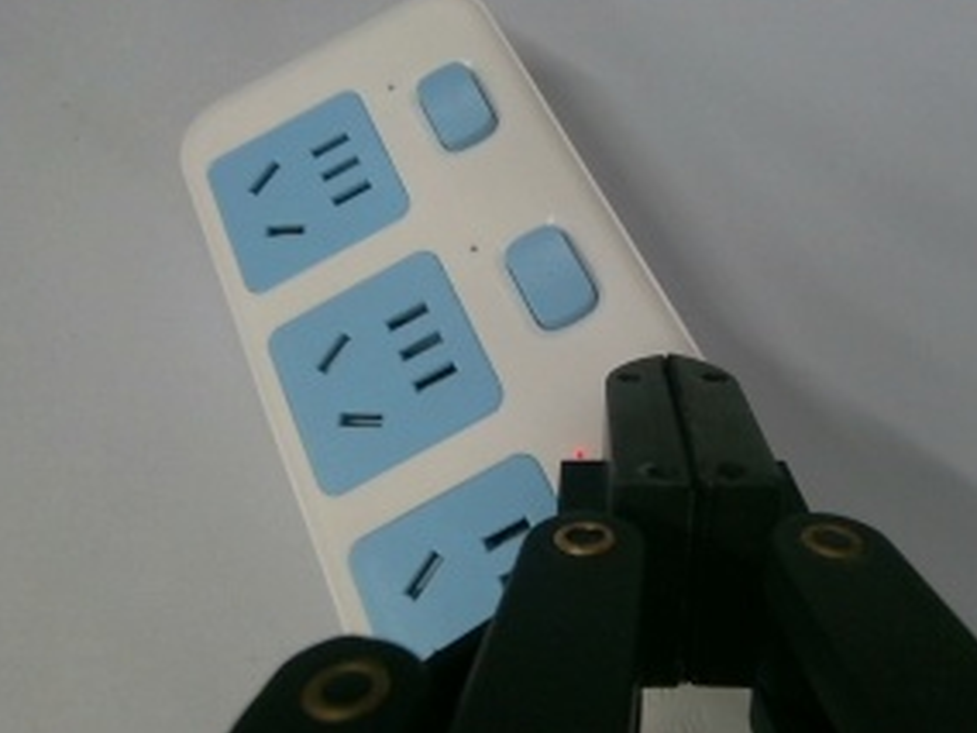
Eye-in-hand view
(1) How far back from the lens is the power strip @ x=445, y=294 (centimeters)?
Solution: About 12.9 cm.
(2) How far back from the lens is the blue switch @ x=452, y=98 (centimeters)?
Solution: About 14.1 cm.
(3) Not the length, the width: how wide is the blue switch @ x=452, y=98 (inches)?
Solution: About 0.5 in.
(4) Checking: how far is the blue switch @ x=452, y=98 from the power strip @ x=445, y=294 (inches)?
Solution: About 1.6 in.
